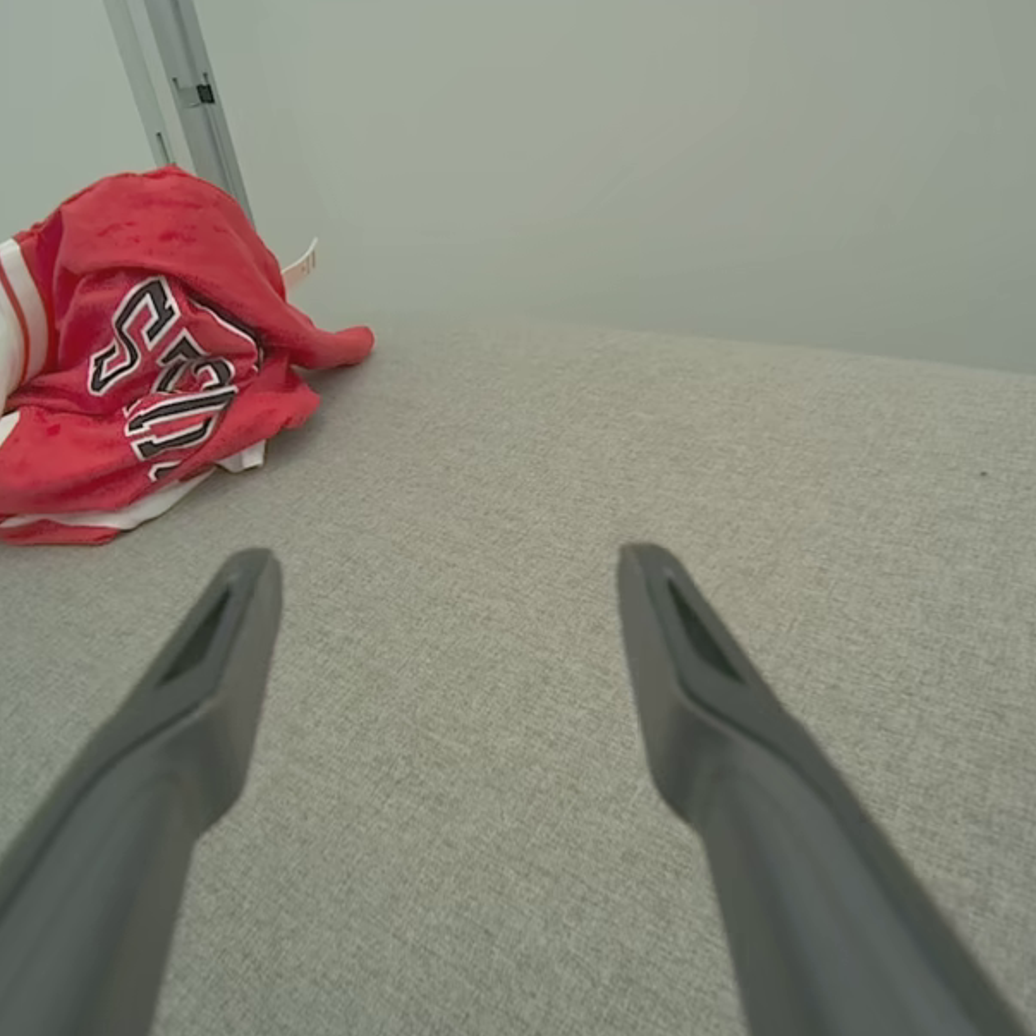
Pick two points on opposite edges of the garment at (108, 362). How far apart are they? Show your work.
Actual size ~ 14.7 cm
Edges: (52, 211), (164, 513)
Size in pixels = sqrt((164 - 52)**2 + (513 - 211)**2) = 322 px
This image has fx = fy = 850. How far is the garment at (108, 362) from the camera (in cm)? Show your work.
Distance from the camera = focal length * actual size / size in pixels = 850 * 14.7 / 322 = 38.8 cm
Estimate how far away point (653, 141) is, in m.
0.72
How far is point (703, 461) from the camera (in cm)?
35.4
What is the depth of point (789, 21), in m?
0.62
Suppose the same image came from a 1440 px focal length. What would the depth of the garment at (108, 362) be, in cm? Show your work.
Distance from the camera = focal length * actual size / size in pixels = 1440 * 14.7 / 322 = 65.7 cm
